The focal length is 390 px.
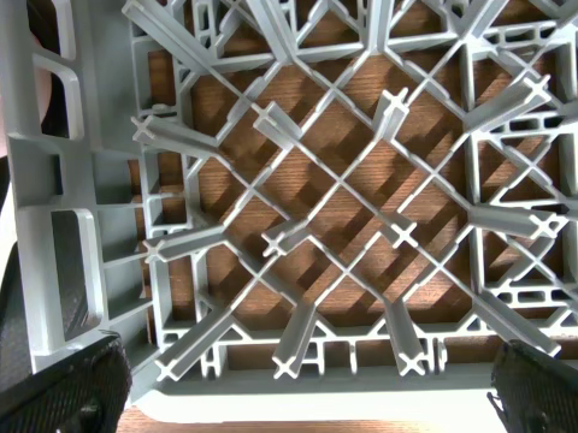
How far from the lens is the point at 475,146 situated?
218 mm

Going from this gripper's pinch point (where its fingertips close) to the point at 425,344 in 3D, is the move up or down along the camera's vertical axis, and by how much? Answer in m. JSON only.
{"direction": "down", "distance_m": 0.043}

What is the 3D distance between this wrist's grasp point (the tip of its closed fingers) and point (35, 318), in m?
0.14

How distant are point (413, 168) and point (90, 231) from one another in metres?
0.19

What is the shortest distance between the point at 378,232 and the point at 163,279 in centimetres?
14.4

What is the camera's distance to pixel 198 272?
0.832 ft

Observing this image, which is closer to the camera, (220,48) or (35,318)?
(35,318)

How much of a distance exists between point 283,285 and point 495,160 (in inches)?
6.00

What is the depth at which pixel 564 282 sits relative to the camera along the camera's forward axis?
0.718 ft

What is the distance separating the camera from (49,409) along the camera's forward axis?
7.0 cm

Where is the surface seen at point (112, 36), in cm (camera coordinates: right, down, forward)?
(-10.2, -10.4, 23.0)

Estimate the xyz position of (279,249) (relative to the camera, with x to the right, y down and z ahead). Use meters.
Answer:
(-0.003, 0.014, 0.161)

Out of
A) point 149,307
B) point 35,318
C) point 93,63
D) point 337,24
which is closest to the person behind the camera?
point 35,318

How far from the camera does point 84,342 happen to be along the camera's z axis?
7.79 inches

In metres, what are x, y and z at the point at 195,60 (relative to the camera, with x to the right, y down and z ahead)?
(-0.054, -0.091, 0.230)

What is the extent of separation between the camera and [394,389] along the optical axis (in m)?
0.22

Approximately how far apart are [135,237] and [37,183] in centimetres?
8.2

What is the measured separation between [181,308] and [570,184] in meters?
0.25

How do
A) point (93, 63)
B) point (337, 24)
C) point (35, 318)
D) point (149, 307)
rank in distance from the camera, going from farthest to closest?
point (149, 307) → point (337, 24) → point (93, 63) → point (35, 318)

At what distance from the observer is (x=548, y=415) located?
0.239 feet

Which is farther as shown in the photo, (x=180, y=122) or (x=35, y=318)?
(x=180, y=122)

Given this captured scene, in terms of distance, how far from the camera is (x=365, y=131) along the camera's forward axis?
24.4 cm

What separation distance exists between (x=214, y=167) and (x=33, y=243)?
0.377 ft

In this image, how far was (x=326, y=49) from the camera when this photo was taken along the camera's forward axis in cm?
22.8

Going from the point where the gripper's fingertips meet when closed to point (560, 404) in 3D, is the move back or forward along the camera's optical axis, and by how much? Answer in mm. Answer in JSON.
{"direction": "back", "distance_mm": 26}

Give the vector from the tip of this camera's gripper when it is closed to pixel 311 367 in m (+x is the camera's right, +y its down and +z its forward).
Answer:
(0.009, 0.061, 0.152)
